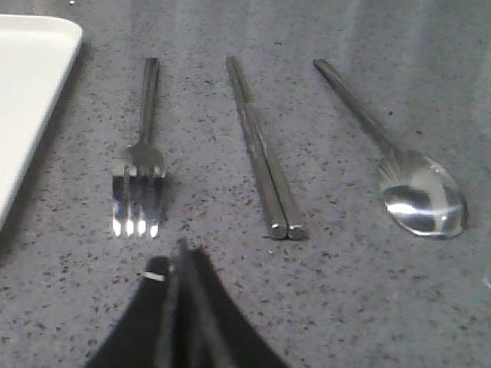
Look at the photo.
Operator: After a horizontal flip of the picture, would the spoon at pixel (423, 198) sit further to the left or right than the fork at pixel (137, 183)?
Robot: left
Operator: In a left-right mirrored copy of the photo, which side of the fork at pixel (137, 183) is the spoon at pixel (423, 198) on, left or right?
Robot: left
